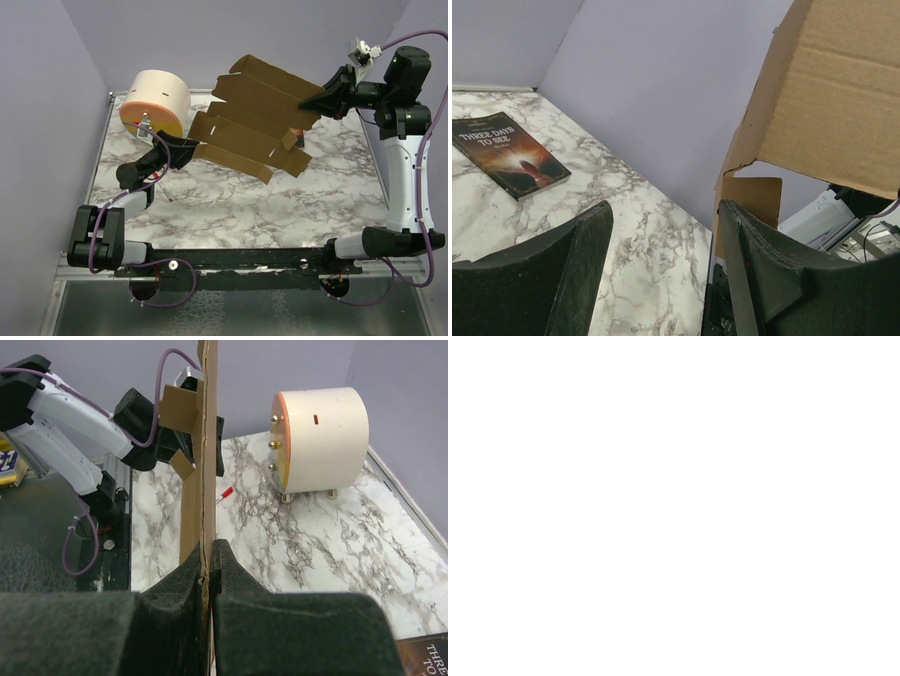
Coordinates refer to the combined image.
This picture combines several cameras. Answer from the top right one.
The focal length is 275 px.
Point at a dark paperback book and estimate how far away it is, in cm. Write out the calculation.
Position in the image: (508, 154)
Edges: (466, 119), (547, 188)
Span in pixels = √((547 - 466)² + (188 - 119)²) = 106 px
True span ≈ 20.9 cm
Depth = focal length × true span / span in pixels = 275 × 20.9 / 106 = 54.2 cm
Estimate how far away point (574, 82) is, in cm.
87.3
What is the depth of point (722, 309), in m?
0.591
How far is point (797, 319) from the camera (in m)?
0.061
